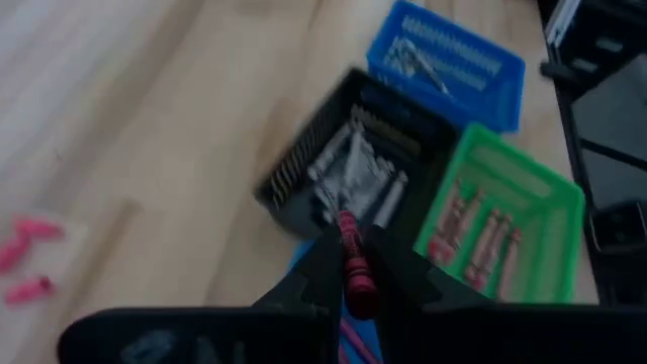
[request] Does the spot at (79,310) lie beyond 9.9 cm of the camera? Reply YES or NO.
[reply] YES.
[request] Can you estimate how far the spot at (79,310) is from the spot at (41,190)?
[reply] Roughly 9.4 cm.
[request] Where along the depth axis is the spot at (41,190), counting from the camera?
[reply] Roughly 23.4 cm.
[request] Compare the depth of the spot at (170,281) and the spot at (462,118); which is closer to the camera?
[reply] The spot at (170,281).
